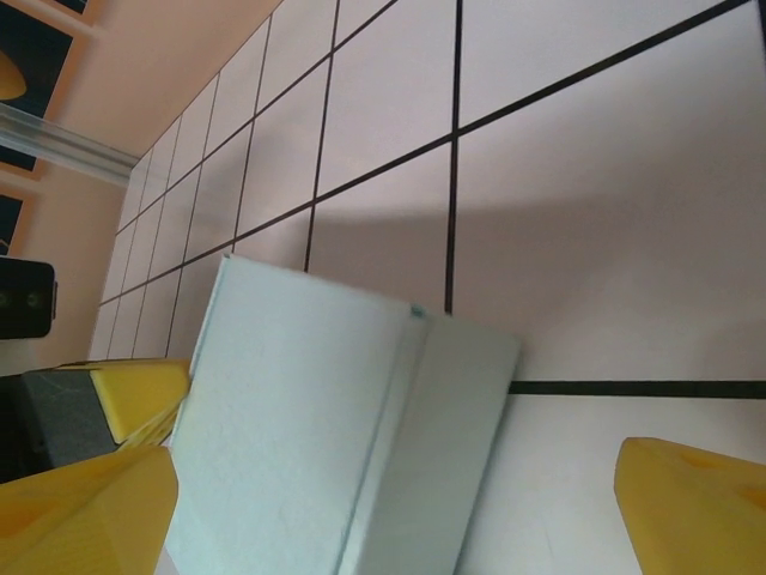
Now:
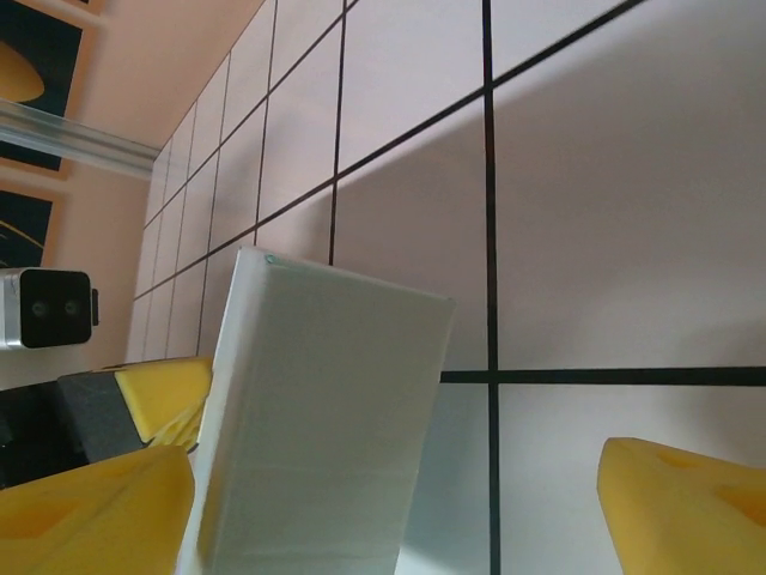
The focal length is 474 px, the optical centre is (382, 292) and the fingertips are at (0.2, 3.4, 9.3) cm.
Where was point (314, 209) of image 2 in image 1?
[291, 228]
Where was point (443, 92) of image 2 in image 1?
[417, 133]
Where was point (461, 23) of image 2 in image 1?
[435, 74]
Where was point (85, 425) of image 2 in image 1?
[51, 424]
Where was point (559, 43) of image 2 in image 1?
[519, 103]
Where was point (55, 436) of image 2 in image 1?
[12, 434]
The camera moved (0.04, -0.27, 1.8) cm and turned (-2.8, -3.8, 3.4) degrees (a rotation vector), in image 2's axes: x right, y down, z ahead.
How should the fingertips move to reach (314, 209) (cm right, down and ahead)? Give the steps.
In image 1: (291, 228)
Lens distortion: small
With the camera's turn undone = (291, 228) rotated by (2.8, 3.8, -3.4) degrees = (318, 210)
Disparity in x = 318 - 314 = 4 px, too small to triangulate
Depth by eye ≈ 25.8 cm
Right of the camera = (x - centre x) × depth / focal length = (314 - 382) × 25.8 / 474 = -3.7 cm
Down from the camera = (y - centre y) × depth / focal length = (209 - 292) × 25.8 / 474 = -4.5 cm
From the fingertips = (right, down, depth) - fingertips = (-3.7, -4.5, 25.8) - (0.2, 3.4, 9.3) = (-3.9, -7.9, 16.5) cm
Would the fingertips close on that exact spot? no
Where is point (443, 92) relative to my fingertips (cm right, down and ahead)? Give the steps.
In image 1: (417, 133)
Lens distortion: small
With the camera's turn undone = (417, 133) rotated by (2.8, 3.8, -3.4) degrees = (439, 103)
Disparity in y = 103 - 92 = 11 px
Pixels from centre = 103 - 292 = -189 px
Depth = (focal length × move down - pixels from centre × move ahead) / disparity = (474 × (-0.27) - (-189) × 1.8) / 11 = (-127.98 - (-340.2)) / 11 = 212.22 / 11 = 19.3 cm
Right of the camera = (x - centre x) × depth / focal length = (443 - 382) × 19.3 / 474 = 2.5 cm
Down from the camera = (y - centre y) × depth / focal length = (92 - 292) × 19.3 / 474 = -8.1 cm
From the fingertips = (right, down, depth) - fingertips = (2.5, -8.1, 19.3) - (0.2, 3.4, 9.3) = (2.3, -11.5, 10.0) cm
Would the fingertips close on that exact spot? no
